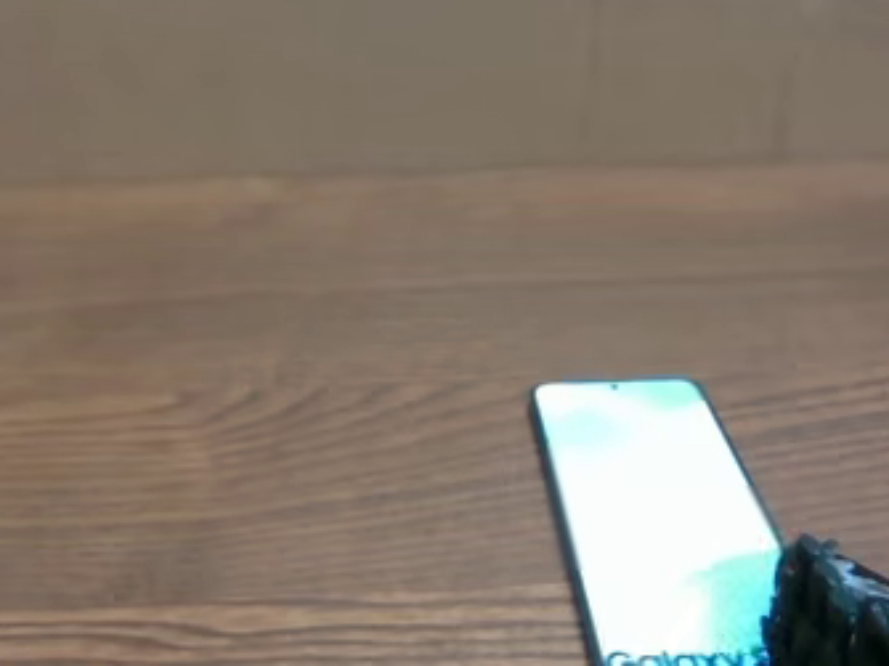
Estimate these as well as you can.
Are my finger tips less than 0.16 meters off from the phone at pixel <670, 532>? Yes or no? No.
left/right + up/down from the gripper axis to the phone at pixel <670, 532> 0.104 meters to the right, then 0.141 meters down.
